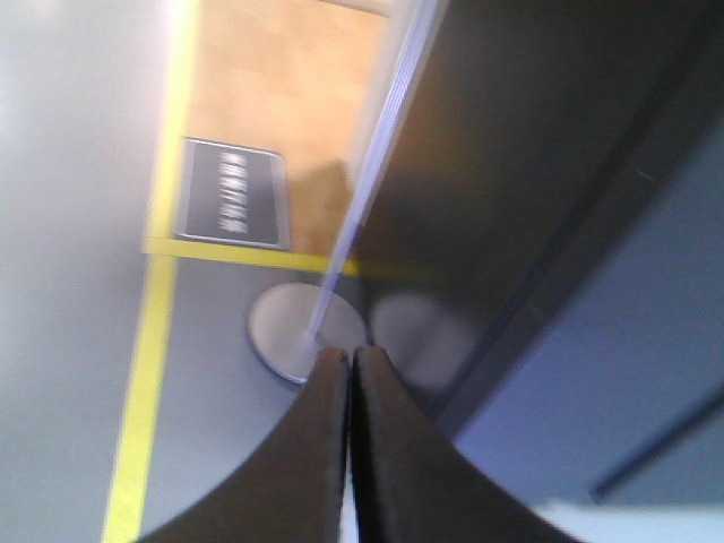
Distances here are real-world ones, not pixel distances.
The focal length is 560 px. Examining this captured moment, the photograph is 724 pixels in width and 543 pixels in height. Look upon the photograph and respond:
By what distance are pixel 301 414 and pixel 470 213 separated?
84.8cm

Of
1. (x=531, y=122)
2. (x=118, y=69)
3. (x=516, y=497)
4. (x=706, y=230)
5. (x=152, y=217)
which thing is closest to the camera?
(x=706, y=230)

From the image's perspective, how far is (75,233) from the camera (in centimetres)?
135.4

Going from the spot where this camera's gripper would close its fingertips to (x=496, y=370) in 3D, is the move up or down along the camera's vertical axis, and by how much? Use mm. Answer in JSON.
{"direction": "down", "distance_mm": 149}

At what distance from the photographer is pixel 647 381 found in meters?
0.83

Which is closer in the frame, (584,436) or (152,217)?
(584,436)

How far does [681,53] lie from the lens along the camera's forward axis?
1.778 feet

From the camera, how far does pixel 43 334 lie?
1.15 meters

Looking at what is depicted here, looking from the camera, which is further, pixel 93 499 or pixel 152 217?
pixel 152 217

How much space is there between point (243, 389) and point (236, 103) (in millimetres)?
1107

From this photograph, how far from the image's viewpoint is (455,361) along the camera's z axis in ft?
2.98

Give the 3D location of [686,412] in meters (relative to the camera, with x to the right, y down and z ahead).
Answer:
(0.560, 0.278, 0.933)

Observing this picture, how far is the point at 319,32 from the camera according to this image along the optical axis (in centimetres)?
250.7

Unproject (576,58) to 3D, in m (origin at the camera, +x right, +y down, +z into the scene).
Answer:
(0.279, -0.230, 0.691)

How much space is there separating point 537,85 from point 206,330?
85.7cm

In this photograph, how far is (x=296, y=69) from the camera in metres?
2.21

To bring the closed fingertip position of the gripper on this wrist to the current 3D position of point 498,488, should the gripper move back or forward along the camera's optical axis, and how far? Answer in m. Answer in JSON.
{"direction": "back", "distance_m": 0.050}

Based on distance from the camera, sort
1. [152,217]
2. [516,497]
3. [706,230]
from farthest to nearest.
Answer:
[152,217]
[516,497]
[706,230]

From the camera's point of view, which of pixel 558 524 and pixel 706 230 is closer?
pixel 706 230

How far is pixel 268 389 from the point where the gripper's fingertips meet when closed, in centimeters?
111.4

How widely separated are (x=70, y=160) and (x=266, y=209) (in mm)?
541

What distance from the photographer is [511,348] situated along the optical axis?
76.8 centimetres

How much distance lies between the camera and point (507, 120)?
2.725ft

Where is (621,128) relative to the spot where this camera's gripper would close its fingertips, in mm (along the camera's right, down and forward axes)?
(295, -157, 488)

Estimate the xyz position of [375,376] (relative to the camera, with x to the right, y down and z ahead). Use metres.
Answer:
(0.005, 0.024, 0.101)

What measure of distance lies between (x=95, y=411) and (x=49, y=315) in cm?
25.5

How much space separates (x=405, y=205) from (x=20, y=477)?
86.4 centimetres
